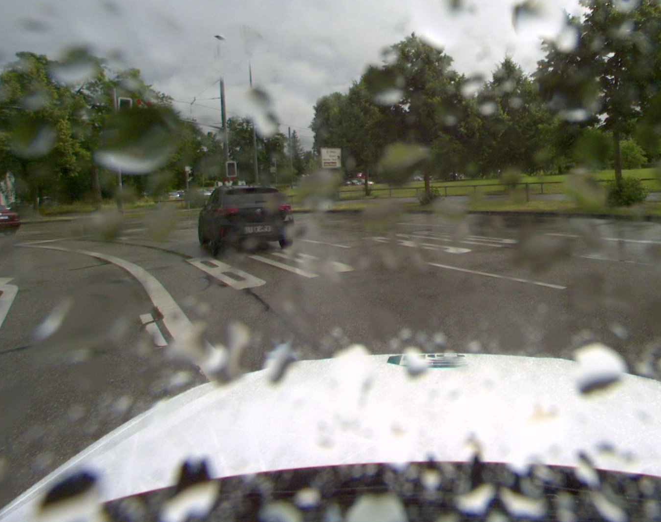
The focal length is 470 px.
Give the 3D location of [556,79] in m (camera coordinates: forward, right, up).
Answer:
(14.60, 7.83, 6.09)

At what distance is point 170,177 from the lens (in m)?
55.7

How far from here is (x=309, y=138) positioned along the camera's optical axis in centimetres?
2664

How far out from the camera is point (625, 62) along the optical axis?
45.5 ft

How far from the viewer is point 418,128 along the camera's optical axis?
934 inches

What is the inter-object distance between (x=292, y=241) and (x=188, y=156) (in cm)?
4993

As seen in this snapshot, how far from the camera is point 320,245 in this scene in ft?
35.6

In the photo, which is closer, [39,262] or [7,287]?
[7,287]

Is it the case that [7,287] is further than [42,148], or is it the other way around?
[42,148]

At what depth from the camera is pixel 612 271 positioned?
639 centimetres

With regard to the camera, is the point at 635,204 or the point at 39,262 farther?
the point at 635,204

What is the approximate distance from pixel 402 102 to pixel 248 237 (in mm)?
14757

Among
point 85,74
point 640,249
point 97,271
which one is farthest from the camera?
point 85,74

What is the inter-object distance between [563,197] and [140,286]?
2006cm

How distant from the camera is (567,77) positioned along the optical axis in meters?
14.9

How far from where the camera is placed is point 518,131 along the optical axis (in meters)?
25.9

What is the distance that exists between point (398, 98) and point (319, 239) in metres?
13.6

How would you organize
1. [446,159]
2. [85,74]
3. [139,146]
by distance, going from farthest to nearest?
[446,159] → [139,146] → [85,74]

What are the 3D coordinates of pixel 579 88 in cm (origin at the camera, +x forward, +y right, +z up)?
(1511, 900, 603)

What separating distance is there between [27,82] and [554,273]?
39925 millimetres

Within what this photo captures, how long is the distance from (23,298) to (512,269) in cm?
740

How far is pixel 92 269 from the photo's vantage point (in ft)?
35.4

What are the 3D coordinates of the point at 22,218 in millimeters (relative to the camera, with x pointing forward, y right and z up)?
(21884, -12090, 1917)
